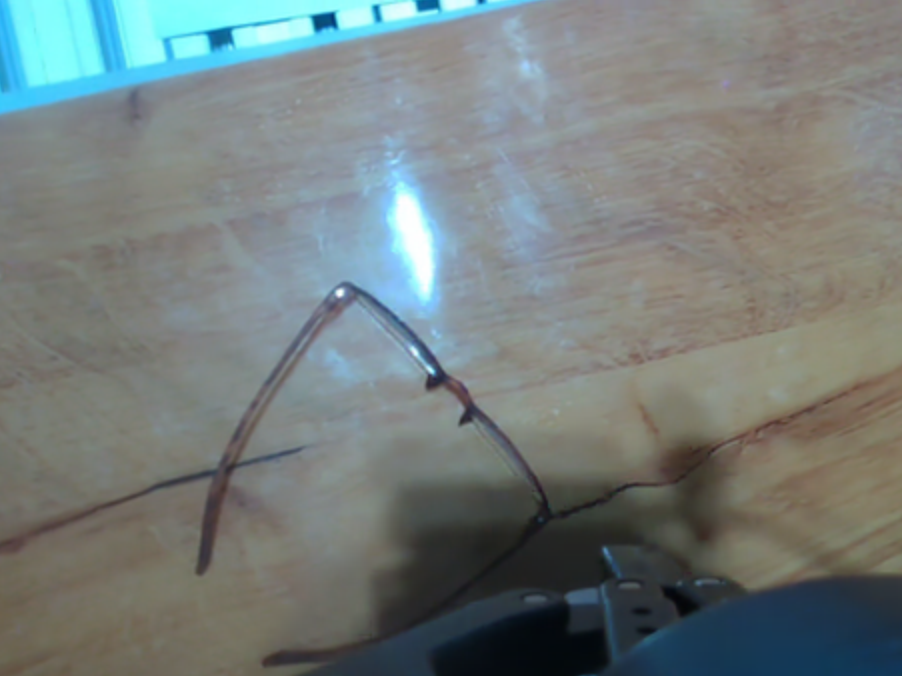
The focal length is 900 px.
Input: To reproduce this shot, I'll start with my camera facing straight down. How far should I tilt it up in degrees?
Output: 2
